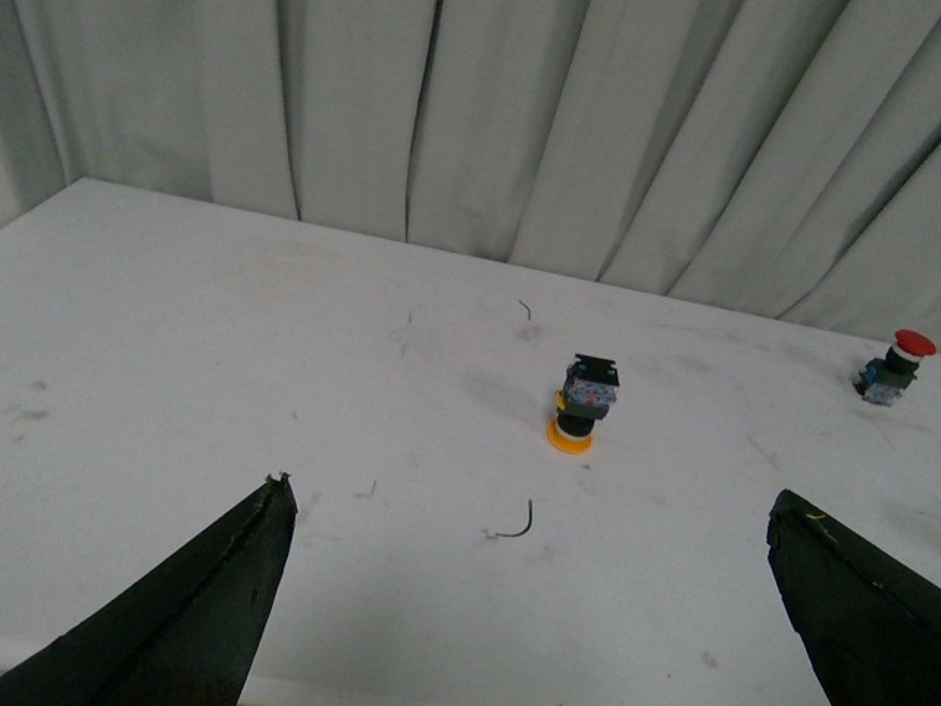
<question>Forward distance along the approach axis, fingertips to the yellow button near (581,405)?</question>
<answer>0.287 metres</answer>
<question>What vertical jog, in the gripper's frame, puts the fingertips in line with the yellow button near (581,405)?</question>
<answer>down by 0.179 metres</answer>
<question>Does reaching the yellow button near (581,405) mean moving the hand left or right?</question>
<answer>right</answer>
